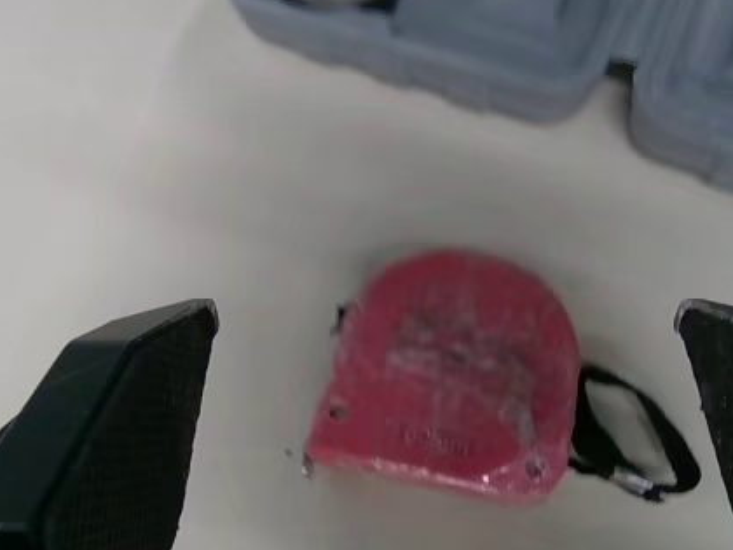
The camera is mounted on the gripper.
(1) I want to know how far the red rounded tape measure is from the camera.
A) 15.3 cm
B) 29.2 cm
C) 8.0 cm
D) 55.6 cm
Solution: A)
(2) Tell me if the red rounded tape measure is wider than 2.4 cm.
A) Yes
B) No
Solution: A)
